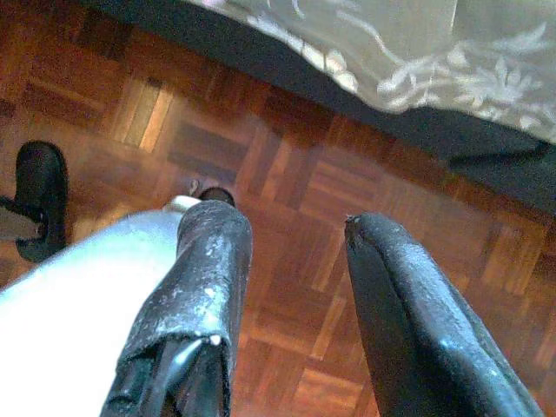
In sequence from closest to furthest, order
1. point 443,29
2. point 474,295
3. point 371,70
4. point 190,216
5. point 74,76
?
1. point 190,216
2. point 443,29
3. point 371,70
4. point 74,76
5. point 474,295

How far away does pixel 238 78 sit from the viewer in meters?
0.643

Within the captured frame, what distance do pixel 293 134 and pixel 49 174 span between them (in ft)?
1.432

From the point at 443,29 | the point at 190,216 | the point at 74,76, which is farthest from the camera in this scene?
the point at 74,76

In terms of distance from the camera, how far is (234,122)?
65.2 centimetres

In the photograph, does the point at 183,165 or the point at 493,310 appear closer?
the point at 183,165

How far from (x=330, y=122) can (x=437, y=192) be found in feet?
0.887

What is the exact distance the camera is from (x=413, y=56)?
0.342m

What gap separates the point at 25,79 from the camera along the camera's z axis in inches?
23.35

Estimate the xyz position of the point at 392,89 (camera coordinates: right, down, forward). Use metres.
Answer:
(0.131, -0.128, 0.387)

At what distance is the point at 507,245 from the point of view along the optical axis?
0.758 metres

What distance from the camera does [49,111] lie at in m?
0.601

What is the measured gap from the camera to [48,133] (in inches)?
23.76

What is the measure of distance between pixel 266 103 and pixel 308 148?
4.64 inches

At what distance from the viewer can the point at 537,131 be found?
0.421m

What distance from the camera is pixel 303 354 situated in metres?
0.729

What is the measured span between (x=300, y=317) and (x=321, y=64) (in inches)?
20.09

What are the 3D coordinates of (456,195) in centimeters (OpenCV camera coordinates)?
(38.2, -2.1, 72.7)

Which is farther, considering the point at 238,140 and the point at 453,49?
the point at 238,140

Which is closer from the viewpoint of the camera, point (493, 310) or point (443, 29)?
point (443, 29)

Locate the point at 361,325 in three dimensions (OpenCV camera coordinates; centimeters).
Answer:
(2.2, 3.1, 8.8)

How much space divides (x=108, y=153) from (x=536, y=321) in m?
0.981

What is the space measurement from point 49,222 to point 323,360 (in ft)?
1.951
